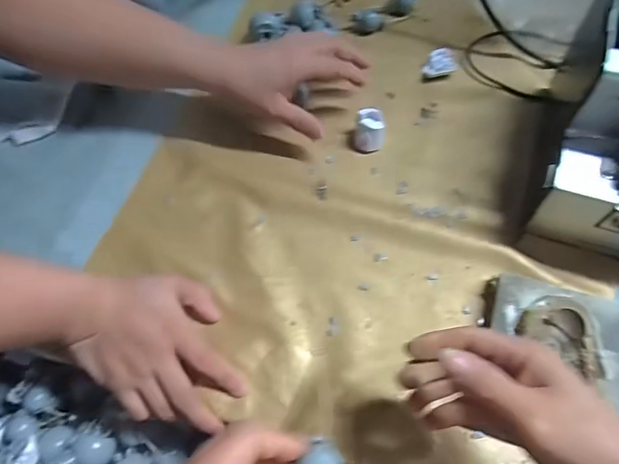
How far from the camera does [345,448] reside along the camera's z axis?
350mm

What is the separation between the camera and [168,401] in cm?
36.3

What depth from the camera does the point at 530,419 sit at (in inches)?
9.17

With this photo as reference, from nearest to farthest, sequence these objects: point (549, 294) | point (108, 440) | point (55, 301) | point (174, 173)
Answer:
point (55, 301) → point (549, 294) → point (108, 440) → point (174, 173)

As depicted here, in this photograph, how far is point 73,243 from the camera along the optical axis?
440mm

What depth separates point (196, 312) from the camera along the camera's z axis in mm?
395

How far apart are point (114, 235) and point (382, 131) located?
285mm

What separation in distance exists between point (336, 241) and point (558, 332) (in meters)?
0.20

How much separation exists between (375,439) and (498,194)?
26.1 centimetres

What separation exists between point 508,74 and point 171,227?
421mm

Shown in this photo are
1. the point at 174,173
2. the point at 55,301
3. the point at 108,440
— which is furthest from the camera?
the point at 174,173

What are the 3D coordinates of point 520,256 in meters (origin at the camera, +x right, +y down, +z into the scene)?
(0.188, 0.022, 0.409)

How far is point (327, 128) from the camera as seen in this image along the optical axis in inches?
19.73

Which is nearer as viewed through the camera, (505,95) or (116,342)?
(116,342)

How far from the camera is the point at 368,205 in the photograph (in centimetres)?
45.0

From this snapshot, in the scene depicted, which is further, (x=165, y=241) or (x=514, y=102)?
(x=514, y=102)

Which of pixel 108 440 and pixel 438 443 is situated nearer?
pixel 438 443

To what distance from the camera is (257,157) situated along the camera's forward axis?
48.6 cm

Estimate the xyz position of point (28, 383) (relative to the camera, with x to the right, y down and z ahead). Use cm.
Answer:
(-27.8, 15.0, 45.3)

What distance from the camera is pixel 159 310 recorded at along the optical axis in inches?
14.83

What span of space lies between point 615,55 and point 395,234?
0.24 metres

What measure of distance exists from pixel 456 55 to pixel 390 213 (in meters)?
0.23

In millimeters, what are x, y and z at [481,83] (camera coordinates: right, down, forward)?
(196, -169, 522)
